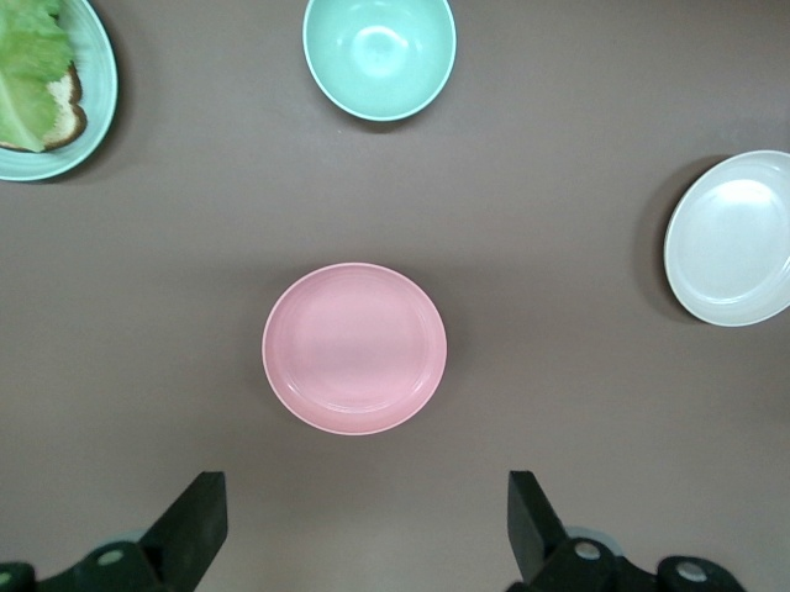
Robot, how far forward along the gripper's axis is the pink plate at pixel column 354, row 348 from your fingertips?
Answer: 37.5 cm
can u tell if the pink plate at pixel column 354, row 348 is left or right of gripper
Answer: Left
